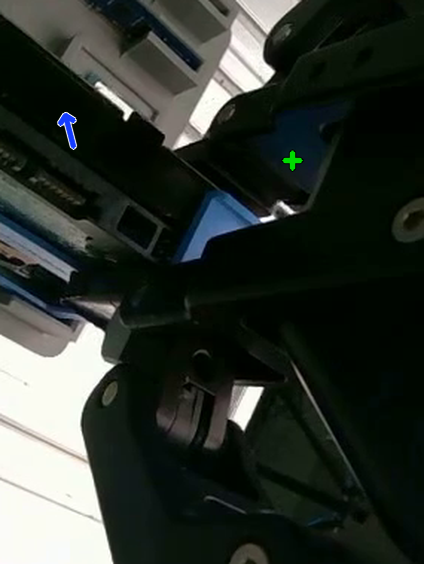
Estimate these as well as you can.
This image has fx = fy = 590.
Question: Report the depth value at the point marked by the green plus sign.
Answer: about 0.115 metres

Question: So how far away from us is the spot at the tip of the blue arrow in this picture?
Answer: about 0.104 metres

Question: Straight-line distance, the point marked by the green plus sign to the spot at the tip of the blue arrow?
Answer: about 0.043 metres

